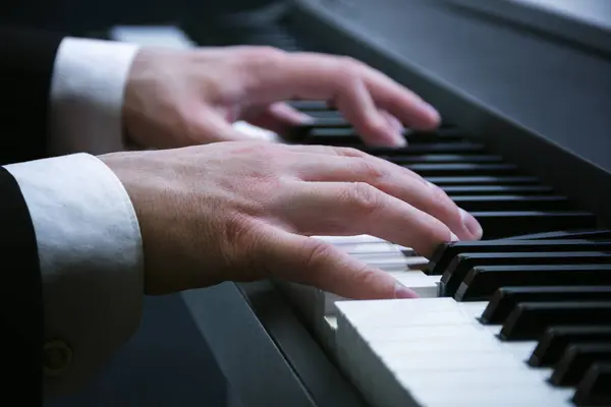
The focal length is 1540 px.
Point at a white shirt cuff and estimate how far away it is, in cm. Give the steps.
Location: (85, 259)
Edge pixels: (72, 156), (95, 369)
Size in the image = √((95 − 72)² + (369 − 156)²) = 214 px
True size ≈ 10.5 cm
Depth = focal length × true size / size in the image = 1540 × 10.5 / 214 = 75.6 cm
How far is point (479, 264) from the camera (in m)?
0.714
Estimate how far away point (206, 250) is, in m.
0.742
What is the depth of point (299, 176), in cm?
77.3
